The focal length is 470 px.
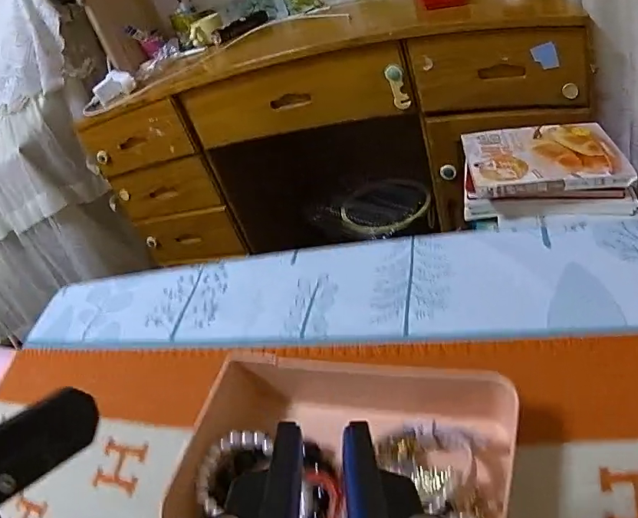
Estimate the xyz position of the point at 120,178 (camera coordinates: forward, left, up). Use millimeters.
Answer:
(1146, 517, 220)

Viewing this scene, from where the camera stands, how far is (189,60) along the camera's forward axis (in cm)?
114.1

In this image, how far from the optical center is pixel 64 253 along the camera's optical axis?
124.1cm

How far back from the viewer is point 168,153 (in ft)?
3.493

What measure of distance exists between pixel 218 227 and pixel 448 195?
1.892 feet

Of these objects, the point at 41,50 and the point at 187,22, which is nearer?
the point at 41,50

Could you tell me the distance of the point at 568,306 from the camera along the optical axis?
0.975 feet

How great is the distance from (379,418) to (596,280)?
192mm

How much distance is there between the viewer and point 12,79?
3.428 ft

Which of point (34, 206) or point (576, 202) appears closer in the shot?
point (576, 202)

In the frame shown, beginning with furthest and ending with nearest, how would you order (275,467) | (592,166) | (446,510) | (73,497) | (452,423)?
(592,166), (73,497), (452,423), (446,510), (275,467)

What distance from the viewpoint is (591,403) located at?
235 mm

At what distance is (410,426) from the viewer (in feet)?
0.808

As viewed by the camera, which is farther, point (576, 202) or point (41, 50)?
point (41, 50)

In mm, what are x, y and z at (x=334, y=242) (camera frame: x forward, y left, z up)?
(1199, -40, 42)

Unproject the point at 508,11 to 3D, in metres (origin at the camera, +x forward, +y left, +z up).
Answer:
(0.738, -0.346, 0.473)

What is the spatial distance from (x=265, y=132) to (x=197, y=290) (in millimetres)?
609

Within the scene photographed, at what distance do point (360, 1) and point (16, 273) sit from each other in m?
1.369

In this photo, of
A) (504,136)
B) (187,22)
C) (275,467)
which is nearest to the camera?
(275,467)

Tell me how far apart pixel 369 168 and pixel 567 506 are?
114.3 centimetres

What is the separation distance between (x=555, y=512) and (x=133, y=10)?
1.546 metres

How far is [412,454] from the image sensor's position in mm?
233

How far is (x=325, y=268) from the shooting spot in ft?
1.344
